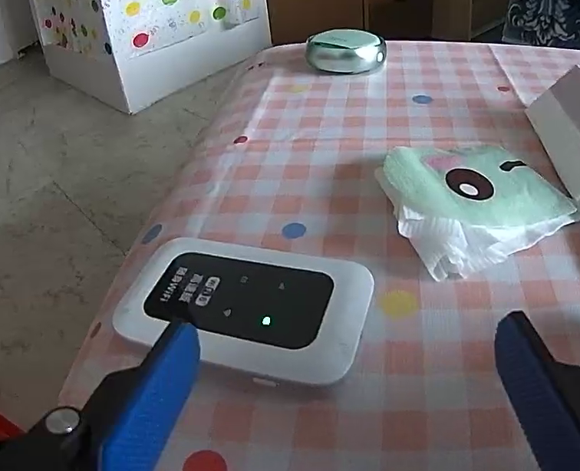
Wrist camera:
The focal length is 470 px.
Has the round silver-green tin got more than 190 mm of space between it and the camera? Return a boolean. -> True
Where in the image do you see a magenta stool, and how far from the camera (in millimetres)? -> I can't answer that: there isn't a magenta stool in the photo.
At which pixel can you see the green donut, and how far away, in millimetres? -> I can't see the green donut here.
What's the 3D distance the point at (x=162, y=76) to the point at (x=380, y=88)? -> Approx. 1213 mm
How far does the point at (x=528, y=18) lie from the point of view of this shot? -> Approx. 548 mm
